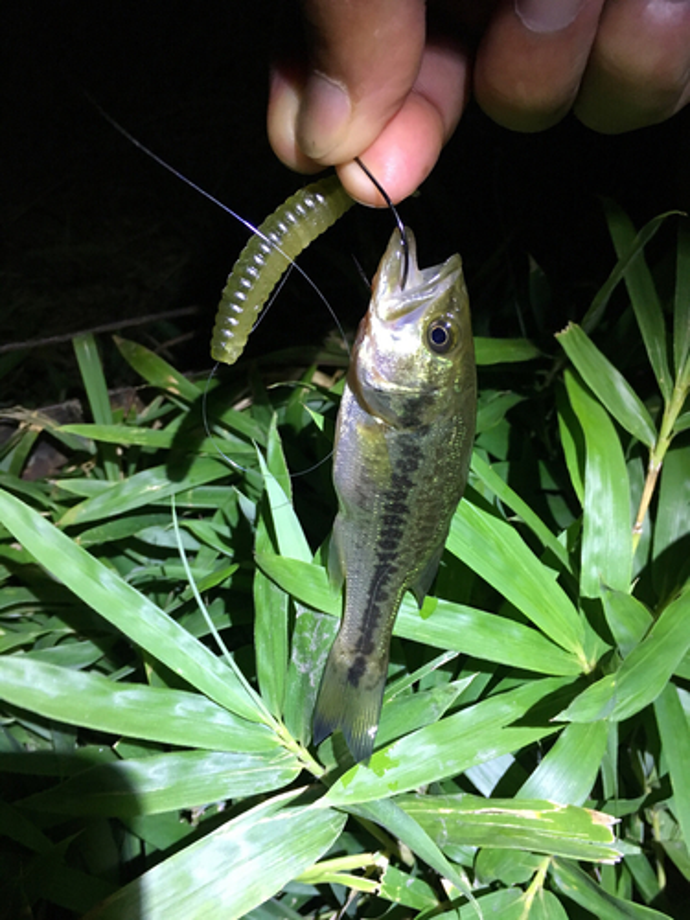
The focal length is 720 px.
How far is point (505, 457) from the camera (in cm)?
23.3
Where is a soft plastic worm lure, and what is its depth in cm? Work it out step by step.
Location: (273, 260)
Opposite edges: (212, 356), (332, 177)
Size in pixels = sqrt((332 - 212)^2 + (356 - 177)^2) = 216 px
Actual size ≈ 4.3 cm
Distance from the camera = focal length * actual size / size in pixels = 720 * 4.3 / 216 = 14.3 cm
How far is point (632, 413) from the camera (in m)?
0.194
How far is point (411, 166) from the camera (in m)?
0.152
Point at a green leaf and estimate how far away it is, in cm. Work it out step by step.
Location: (437, 622)
Opposite edges: (256, 560), (580, 667)
Size in pixels = sqrt((580 - 256)^2 + (667 - 560)^2) = 341 px
Actual size ≈ 7.9 cm
Distance from the camera = focal length * actual size / size in pixels = 720 * 7.9 / 341 = 16.7 cm
